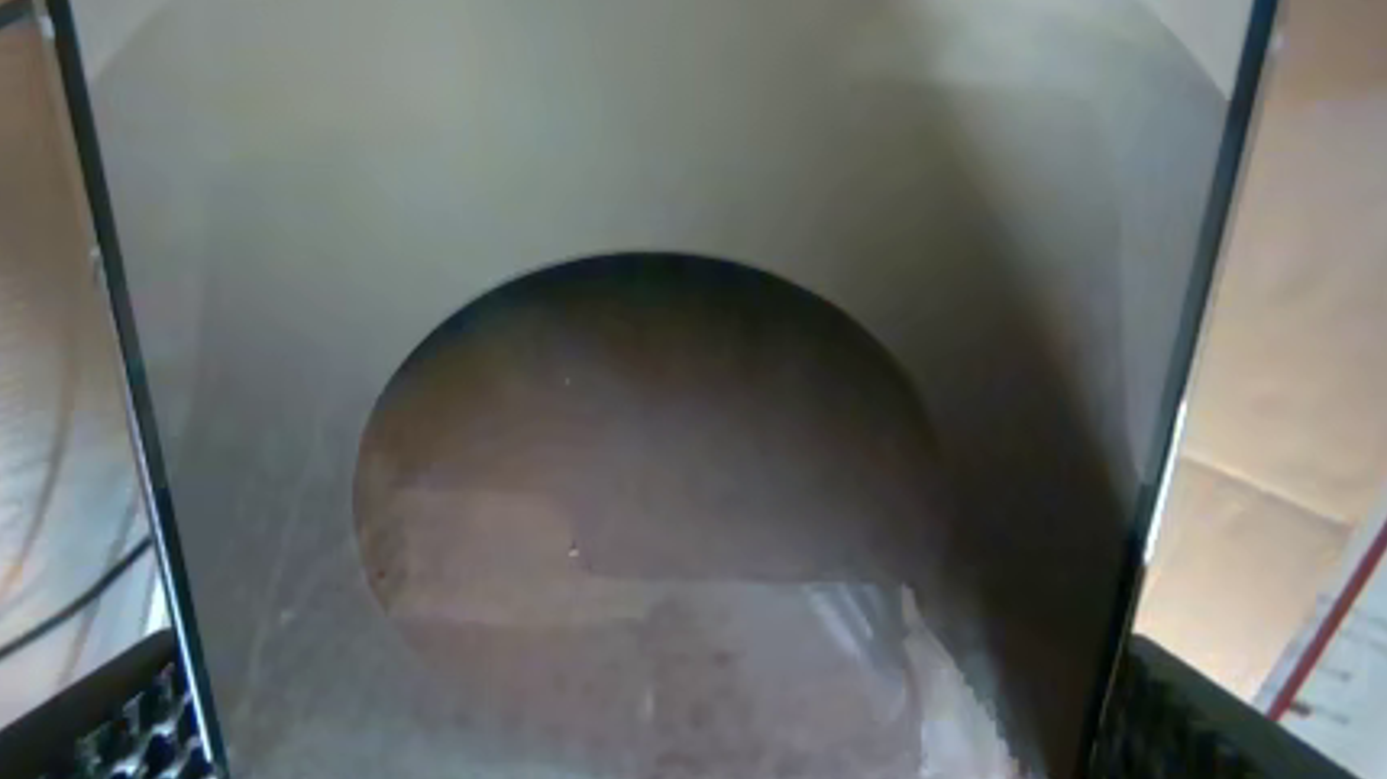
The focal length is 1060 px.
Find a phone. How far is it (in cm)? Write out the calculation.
Pixel: (661, 124)
Edge pixels: (121, 344), (1191, 344)
Size in the image = 1191 − 121 = 1070 px
Actual size ≈ 8.0 cm
Distance = focal length × actual size / size in the image = 1060 × 8.0 / 1070 = 7.9 cm
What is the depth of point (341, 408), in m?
0.081
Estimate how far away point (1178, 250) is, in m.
0.077
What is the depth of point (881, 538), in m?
0.086
